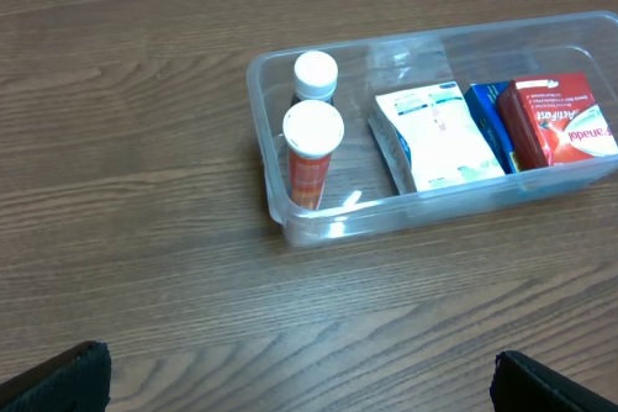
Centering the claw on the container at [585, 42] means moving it 24.7 centimeters to the right and 6.1 centimeters up.
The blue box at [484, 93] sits 36.1 centimeters from the gripper's fingertips.
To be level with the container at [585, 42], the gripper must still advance 30.8 centimeters.
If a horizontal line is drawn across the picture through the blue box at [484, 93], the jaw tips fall below it.
